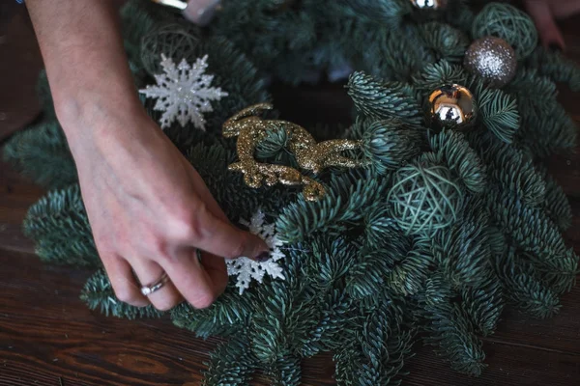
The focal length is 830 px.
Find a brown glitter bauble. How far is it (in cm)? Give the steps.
Pixel: (491, 61)
Edge pixels: (469, 46), (514, 75)
Apparent size = sqrt((514 - 469)^2 + (75 - 46)^2) = 54 px
Physical size ≈ 4.4 cm
Depth = focal length * physical size / apparent size = 830 * 4.4 / 54 = 67.6 cm
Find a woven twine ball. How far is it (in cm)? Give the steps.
Pixel: (424, 198)
Edge pixels: (393, 183), (457, 214)
Apparent size = sqrt((457 - 393)^2 + (214 - 183)^2) = 71 px
Physical size ≈ 4.8 cm
Depth = focal length * physical size / apparent size = 830 * 4.8 / 71 = 56.1 cm
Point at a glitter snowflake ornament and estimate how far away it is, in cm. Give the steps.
Pixel: (184, 93)
Edge pixels: (155, 78), (213, 110)
Apparent size = sqrt((213 - 155)^2 + (110 - 78)^2) = 66 px
Physical size ≈ 5.7 cm
Depth = focal length * physical size / apparent size = 830 * 5.7 / 66 = 71.7 cm
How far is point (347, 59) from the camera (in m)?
0.809
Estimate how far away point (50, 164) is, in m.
0.783
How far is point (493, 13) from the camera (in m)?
0.709
